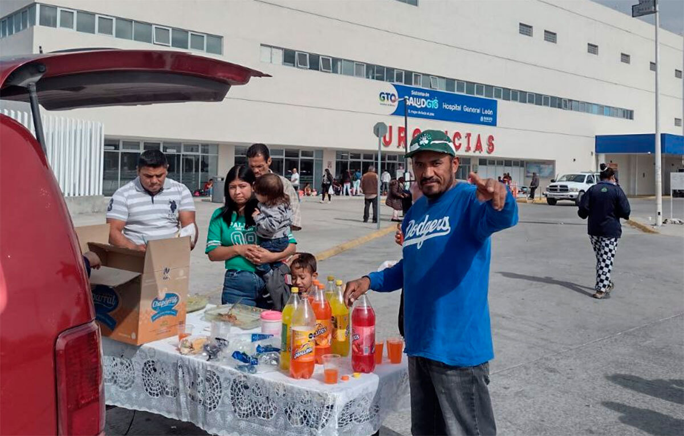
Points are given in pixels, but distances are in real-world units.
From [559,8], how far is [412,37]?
15.9 metres

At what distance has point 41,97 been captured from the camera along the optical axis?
2.75 m

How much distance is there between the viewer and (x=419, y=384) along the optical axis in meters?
2.84

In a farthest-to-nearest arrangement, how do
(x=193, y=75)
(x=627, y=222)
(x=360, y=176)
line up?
(x=360, y=176), (x=627, y=222), (x=193, y=75)

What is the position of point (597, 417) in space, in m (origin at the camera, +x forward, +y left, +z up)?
(4.30, -1.86, -1.45)

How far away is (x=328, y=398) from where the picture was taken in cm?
265

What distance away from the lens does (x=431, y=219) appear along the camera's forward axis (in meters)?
2.77

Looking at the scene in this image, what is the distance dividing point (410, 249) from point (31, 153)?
1720 millimetres

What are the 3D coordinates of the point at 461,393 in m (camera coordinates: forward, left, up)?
(2.64, -0.53, -0.78)

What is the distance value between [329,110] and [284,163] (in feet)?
12.5

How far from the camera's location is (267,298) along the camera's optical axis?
4.41 meters

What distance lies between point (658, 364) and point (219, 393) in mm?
4362

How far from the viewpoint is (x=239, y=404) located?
299 cm

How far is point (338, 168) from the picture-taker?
3528cm

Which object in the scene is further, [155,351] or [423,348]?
[155,351]

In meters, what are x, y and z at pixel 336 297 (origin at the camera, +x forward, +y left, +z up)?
(3.32, 0.03, -0.44)

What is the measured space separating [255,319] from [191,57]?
6.39 feet

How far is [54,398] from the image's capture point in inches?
65.4

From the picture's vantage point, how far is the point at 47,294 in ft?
5.43

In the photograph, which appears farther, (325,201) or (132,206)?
(325,201)

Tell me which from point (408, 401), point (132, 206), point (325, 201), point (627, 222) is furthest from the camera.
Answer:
point (325, 201)

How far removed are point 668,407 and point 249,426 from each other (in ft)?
11.1

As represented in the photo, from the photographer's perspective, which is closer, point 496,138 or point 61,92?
point 61,92
